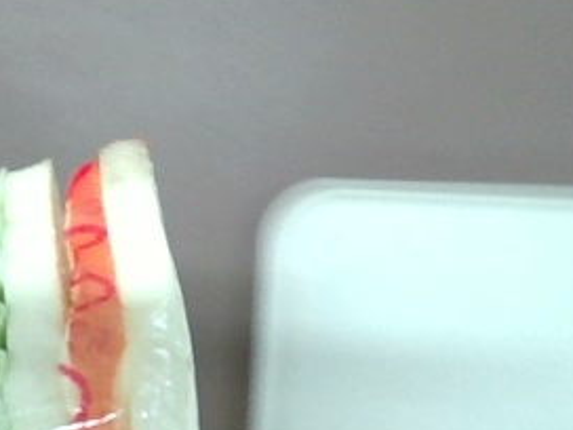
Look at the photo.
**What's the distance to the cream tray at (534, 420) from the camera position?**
About 18.3 inches from the camera.

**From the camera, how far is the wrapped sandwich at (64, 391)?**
Depth: 5.4 inches.

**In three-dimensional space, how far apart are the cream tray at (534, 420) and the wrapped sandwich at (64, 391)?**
Estimated: 14.9 inches.

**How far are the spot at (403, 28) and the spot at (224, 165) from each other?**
~4.4 inches

